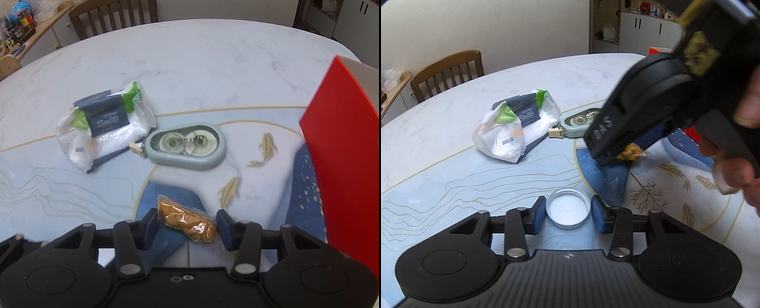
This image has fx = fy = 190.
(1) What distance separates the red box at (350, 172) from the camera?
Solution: 126 mm.
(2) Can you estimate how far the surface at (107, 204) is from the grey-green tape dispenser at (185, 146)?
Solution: 98 mm.
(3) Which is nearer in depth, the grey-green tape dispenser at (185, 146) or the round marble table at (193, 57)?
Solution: The grey-green tape dispenser.
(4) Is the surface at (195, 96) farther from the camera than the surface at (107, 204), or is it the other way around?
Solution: The surface at (195, 96).
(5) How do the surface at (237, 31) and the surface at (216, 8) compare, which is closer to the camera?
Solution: The surface at (237, 31).
